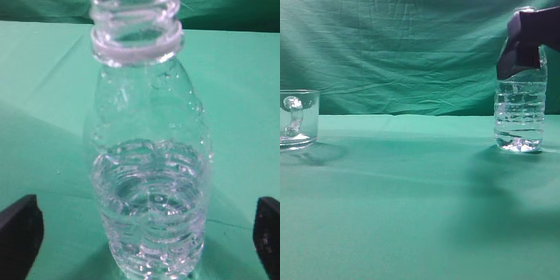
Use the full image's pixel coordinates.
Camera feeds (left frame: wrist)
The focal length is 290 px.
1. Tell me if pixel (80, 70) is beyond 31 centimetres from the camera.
yes
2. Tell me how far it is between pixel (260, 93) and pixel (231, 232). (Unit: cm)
It's about 18.1 centimetres.
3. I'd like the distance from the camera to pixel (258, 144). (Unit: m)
0.271 metres or so.
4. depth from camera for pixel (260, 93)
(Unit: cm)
I'd say 32.6 centimetres.
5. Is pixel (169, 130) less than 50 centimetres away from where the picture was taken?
yes
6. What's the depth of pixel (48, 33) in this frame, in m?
That's 0.513 metres.
